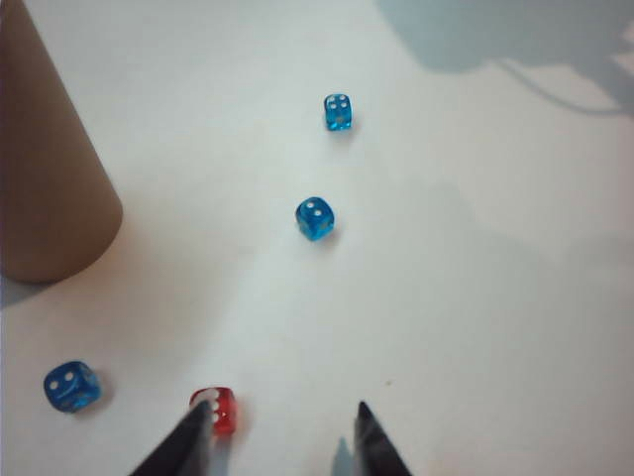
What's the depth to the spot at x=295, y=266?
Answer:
That's 17.0cm.
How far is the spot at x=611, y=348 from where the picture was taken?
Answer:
Estimated at 14.8cm.
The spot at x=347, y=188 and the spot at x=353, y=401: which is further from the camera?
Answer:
The farther one is the spot at x=347, y=188.
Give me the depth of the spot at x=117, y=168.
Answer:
Around 20.2cm.
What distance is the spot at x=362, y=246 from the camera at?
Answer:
Looks like 17.4cm.
